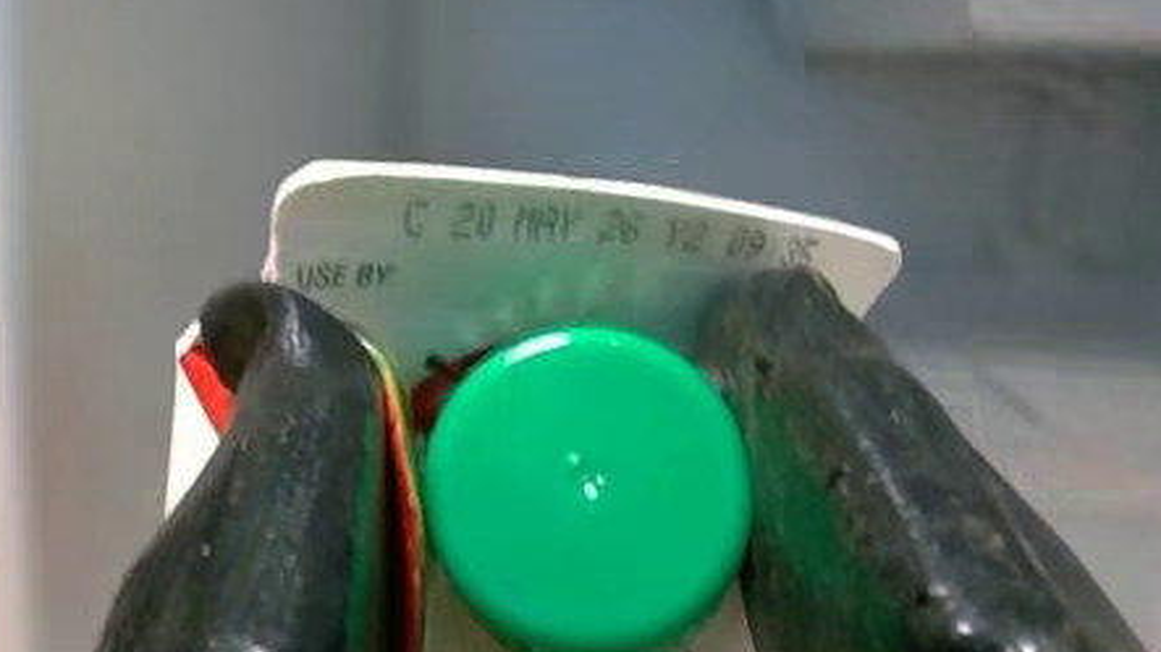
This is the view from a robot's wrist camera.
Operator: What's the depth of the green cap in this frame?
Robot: 8.4 cm
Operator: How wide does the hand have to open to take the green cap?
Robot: 2.6 cm
